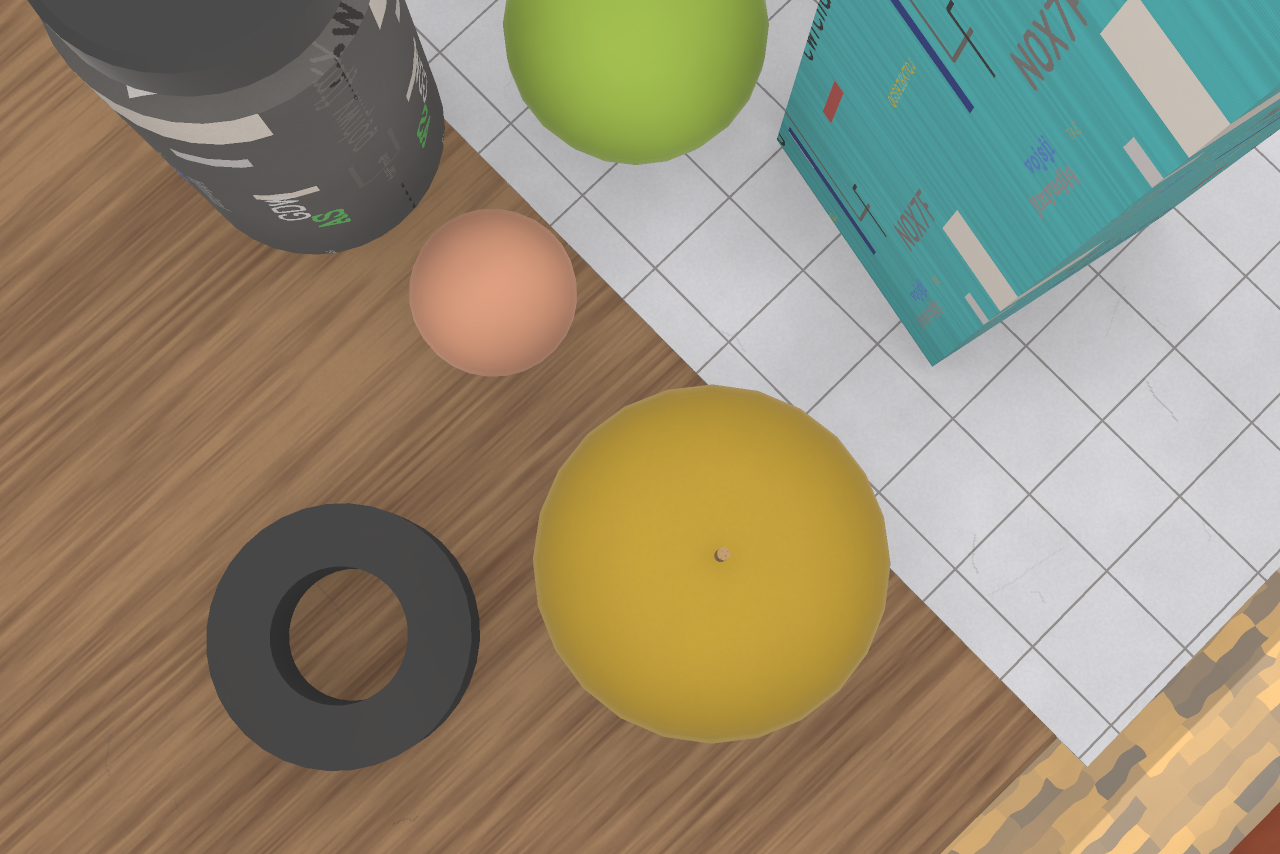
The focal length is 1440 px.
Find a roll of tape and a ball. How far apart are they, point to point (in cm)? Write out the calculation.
Roll of tape: pixel (268, 663), depth ≈ 33.4 cm
Ball: pixel (493, 292), depth ≈ 32.5 cm
Offset in the image plane ≈ 10.0 cm
Depth offset = 33.4 - 32.5 = 0.9 cm
Distance = √(offset in the image plane² + depth offset²) = √(10.0² + 0.9²) = 10.0 cm
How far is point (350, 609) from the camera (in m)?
0.355
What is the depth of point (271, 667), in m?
0.334
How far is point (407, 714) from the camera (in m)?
0.333
